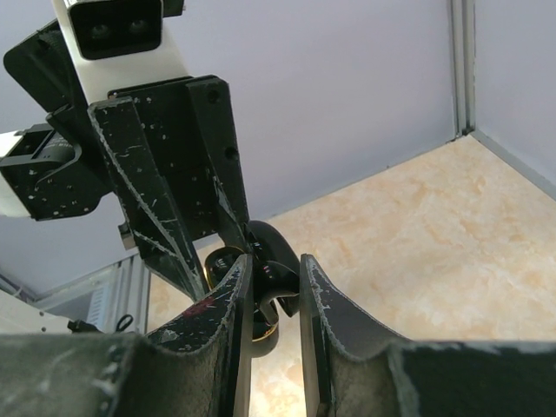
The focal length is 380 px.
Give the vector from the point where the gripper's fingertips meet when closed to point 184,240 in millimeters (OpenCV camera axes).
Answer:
(-47, -6, 40)

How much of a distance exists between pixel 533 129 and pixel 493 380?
28.05 inches

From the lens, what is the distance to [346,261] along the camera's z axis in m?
0.623

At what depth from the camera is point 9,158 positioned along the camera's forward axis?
0.289m

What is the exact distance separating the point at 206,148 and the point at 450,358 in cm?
18.8

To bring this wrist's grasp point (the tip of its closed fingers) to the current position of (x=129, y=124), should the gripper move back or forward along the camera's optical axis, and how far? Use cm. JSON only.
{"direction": "forward", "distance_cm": 4.2}

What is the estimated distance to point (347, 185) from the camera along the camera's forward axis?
0.820 meters

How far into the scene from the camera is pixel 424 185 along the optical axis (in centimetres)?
68.4

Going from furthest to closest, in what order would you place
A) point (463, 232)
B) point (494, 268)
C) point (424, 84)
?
point (424, 84) → point (463, 232) → point (494, 268)

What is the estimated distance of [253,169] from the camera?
763mm

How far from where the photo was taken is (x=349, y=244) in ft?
2.117

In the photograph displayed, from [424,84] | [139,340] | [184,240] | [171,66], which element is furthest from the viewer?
[424,84]

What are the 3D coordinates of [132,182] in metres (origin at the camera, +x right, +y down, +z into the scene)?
(-0.073, -0.013, 0.191)

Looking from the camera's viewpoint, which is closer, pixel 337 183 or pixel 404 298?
pixel 404 298

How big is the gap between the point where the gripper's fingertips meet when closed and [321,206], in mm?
598

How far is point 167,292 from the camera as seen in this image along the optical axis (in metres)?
0.719

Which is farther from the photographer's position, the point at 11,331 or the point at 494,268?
the point at 494,268

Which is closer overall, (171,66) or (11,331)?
(171,66)

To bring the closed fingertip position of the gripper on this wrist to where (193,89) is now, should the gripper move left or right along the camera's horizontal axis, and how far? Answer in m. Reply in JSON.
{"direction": "left", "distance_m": 0.045}

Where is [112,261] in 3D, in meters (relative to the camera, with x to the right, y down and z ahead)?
(-0.363, 0.115, 0.832)

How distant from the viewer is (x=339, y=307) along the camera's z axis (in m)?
0.091

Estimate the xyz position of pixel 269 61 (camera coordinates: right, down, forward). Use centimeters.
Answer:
(-1.4, -25.2, 64.3)

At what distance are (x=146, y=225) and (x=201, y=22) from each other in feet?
1.577

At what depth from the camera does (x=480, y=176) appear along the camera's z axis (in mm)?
649

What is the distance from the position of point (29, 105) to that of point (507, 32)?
0.769m

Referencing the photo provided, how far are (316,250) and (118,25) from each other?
1.710 ft

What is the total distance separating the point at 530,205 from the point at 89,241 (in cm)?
82.4
